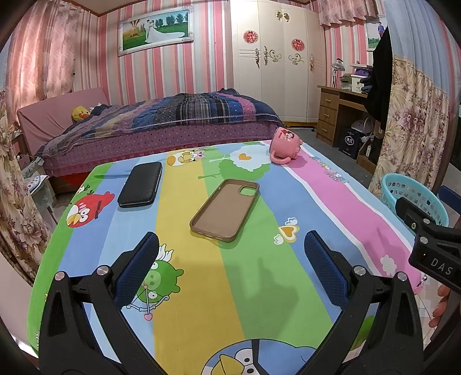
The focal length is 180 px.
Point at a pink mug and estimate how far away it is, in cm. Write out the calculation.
Position in the image: (285, 144)
Edges: (270, 142), (298, 153)
Span in pixels = √((298 − 270)² + (153 − 142)²) = 30 px
Actual span ≈ 7.6 cm
Distance = focal length × actual span ÷ span in pixels = 180 × 7.6 ÷ 30 = 45.6 cm
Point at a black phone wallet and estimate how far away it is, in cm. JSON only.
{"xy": [141, 188], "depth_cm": 33.4}
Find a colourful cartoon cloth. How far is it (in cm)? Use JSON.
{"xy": [202, 289], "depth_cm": 18.0}
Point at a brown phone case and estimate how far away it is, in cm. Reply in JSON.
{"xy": [225, 208], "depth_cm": 29.7}
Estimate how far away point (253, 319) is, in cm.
14.7
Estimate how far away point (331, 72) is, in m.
2.09
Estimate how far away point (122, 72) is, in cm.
218.9
